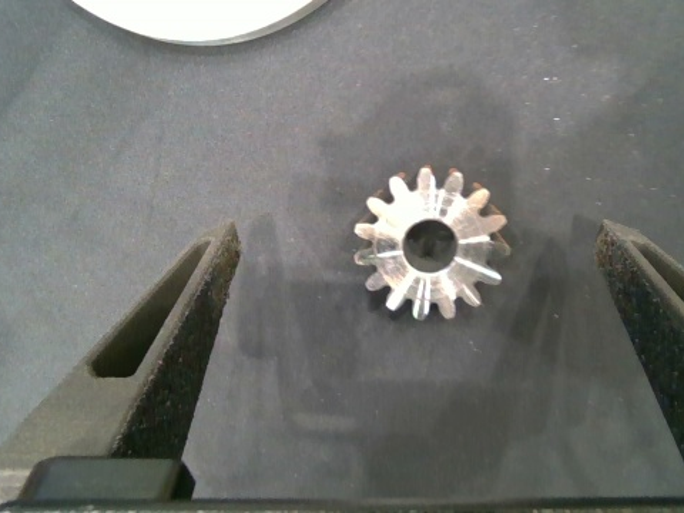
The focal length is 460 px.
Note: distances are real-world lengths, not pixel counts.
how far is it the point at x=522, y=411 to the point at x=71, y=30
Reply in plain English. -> approx 199 mm
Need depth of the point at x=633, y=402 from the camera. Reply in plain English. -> Somewhere near 147 mm.
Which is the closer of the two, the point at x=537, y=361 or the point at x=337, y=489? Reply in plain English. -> That's the point at x=537, y=361.
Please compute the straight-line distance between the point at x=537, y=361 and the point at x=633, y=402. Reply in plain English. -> It comes to 35 mm.
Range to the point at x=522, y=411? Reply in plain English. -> I'd say 155 mm.
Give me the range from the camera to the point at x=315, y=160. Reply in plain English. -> 152 mm.
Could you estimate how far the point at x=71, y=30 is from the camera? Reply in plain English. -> About 160 mm from the camera.
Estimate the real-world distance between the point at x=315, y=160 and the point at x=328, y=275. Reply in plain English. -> approx 39 mm
